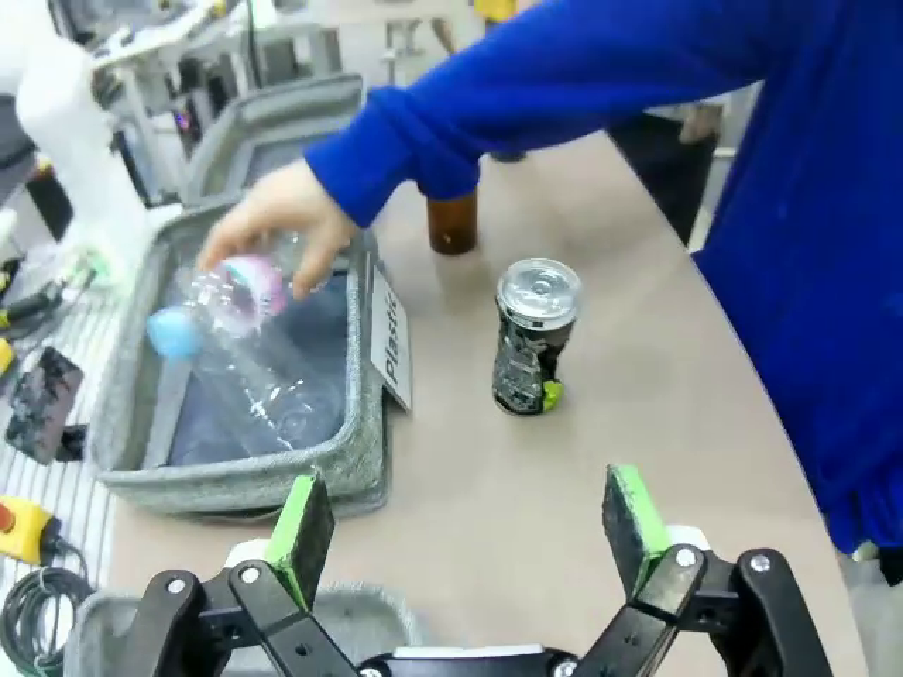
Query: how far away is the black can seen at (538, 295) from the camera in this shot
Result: 32.0 cm
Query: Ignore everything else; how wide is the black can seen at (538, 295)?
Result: 4.7 cm
